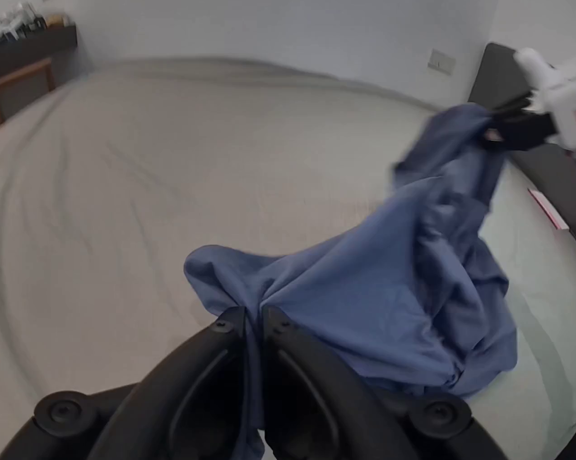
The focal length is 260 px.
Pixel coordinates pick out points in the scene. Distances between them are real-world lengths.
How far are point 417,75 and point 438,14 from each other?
14.83 inches

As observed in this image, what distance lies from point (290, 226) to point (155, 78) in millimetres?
816

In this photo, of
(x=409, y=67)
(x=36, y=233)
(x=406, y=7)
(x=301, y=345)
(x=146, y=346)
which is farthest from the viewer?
(x=409, y=67)

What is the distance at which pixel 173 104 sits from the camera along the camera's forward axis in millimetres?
589

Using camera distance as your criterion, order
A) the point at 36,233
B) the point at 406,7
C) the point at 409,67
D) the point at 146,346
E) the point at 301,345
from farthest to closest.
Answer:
the point at 409,67
the point at 406,7
the point at 36,233
the point at 146,346
the point at 301,345

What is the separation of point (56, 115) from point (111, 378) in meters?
0.723

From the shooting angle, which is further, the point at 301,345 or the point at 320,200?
the point at 320,200

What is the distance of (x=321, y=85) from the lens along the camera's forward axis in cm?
95.1

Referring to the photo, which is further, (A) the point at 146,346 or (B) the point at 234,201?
(B) the point at 234,201

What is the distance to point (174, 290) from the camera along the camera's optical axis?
10.21 inches

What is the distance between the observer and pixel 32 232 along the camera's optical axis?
0.243m

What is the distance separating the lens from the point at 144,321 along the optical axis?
0.744ft

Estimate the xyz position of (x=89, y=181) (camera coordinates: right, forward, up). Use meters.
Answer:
(-0.331, 0.336, 0.075)

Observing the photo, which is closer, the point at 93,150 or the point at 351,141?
the point at 93,150

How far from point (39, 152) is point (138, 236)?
1.245 feet

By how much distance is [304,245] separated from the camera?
34.2 centimetres

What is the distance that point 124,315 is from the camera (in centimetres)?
22.3

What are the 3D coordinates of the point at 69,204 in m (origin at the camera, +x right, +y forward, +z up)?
(-0.333, 0.295, 0.029)

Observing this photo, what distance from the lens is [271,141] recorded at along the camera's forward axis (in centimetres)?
52.3

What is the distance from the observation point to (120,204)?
1.055 ft

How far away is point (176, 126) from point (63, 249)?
37.1 centimetres

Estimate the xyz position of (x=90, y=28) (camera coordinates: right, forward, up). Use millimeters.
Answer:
(-1009, 763, 1044)

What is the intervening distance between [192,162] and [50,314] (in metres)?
0.334
